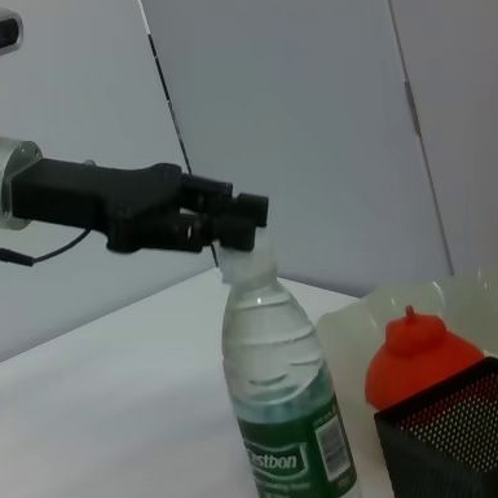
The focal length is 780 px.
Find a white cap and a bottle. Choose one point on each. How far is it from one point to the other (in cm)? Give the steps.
White cap: pixel (239, 267), depth ≈ 44.3 cm
Bottle: pixel (277, 374), depth ≈ 43.2 cm
Offset in the image plane ≈ 6.1 cm
Depth offset = 44.3 - 43.2 = 1.1 cm
Straight-line distance = √(offset in the image plane² + depth offset²) = √(6.1² + 1.1²) = 6.2 cm
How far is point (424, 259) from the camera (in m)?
0.71
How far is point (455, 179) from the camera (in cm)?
64.7
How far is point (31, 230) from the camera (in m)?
0.95
